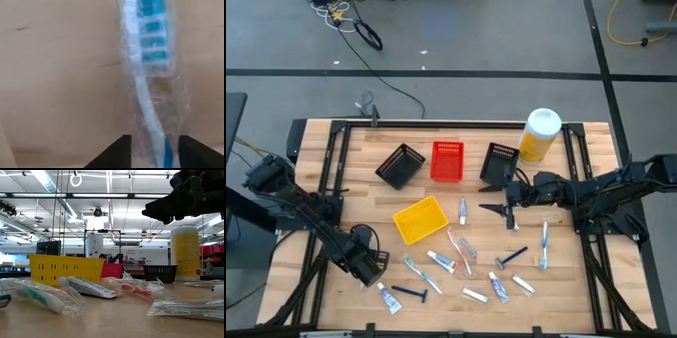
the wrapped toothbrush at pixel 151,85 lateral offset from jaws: left 0.3 cm
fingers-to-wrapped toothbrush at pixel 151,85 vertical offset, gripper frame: up 3.0 cm
